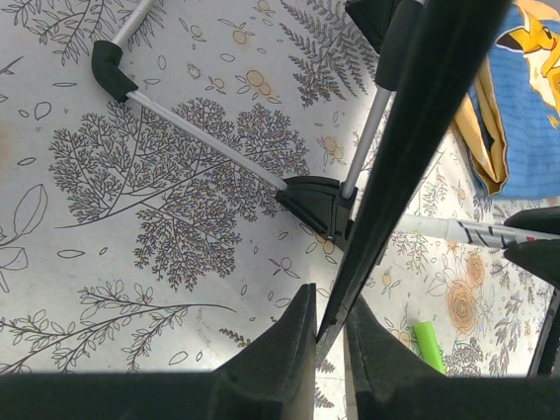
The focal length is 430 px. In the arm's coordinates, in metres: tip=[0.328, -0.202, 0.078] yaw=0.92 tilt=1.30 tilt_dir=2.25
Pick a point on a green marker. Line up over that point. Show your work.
Green marker: at (424, 330)
Spot straight below the gripper: (233, 318)
Offset right in the image ≈ 0.138 m
Offset up in the image ≈ 0.006 m, ignoring height (the point only appears below the landing spot because of the viewpoint)
Image right, in the arm's axes = (cos(yaw), sin(yaw)) = (cos(0.92), sin(0.92)) = (0.606, 0.796)
Image up, in the arm's axes = (-sin(yaw), cos(yaw)) = (-0.796, 0.606)
Move = offset right × image right + offset up × image up = 0.138 × (0.606, 0.796) + 0.006 × (-0.796, 0.606) = (0.079, 0.113) m
New position = tip + move = (0.328, -0.202) + (0.079, 0.113) = (0.407, -0.089) m
Distance to move = √(0.079² + 0.113²) = 0.138 m
Lined up before moving (within 0.02 m)? 0.138 ≥ 0.02, so no
